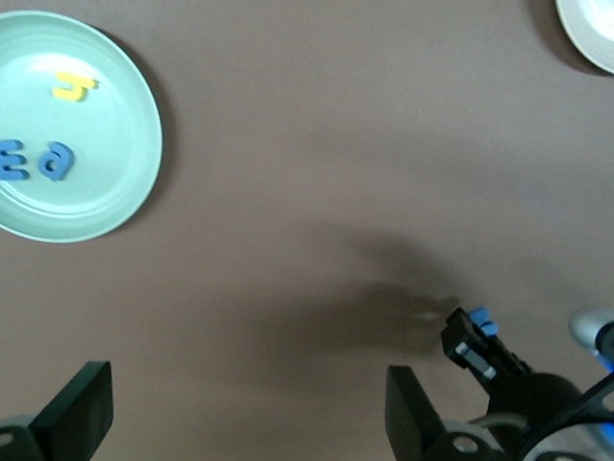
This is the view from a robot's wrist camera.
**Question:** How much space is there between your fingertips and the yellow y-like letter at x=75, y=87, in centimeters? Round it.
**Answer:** 34 centimeters

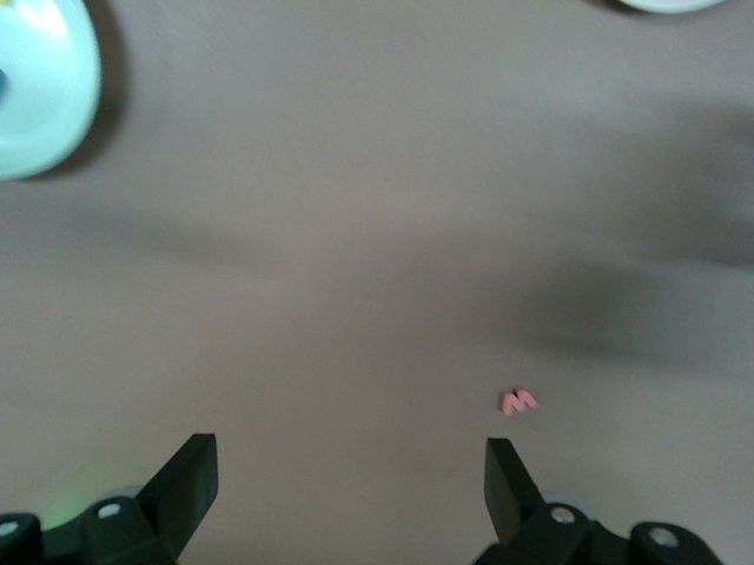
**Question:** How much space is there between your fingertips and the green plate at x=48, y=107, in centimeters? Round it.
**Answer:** 39 centimeters

